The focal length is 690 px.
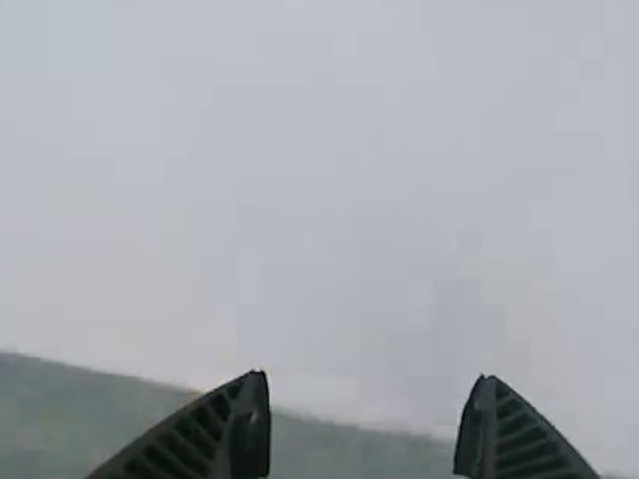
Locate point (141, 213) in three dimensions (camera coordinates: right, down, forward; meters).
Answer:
(-0.132, -0.019, 0.514)

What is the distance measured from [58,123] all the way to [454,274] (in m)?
0.303

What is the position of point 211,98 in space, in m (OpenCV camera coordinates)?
(-0.072, -0.094, 0.466)

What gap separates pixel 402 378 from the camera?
21.44 inches

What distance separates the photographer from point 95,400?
52.8 cm

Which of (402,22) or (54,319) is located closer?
(402,22)

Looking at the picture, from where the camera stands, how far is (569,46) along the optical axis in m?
0.423

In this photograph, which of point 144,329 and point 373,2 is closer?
point 373,2

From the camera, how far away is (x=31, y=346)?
57.8 centimetres

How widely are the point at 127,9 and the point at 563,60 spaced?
27.7 cm

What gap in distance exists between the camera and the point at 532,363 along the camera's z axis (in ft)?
1.724

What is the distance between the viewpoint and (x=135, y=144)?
0.491 m

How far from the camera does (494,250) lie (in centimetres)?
48.7

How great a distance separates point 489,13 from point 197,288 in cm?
28.7

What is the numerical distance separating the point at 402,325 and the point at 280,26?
9.22 inches

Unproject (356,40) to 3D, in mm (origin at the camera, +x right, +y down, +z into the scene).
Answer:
(24, -125, 438)

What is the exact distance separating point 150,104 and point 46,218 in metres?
0.130

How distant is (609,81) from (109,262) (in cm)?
37.6

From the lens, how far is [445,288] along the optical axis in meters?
0.505

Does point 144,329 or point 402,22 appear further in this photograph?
point 144,329

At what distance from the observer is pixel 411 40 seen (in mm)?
433
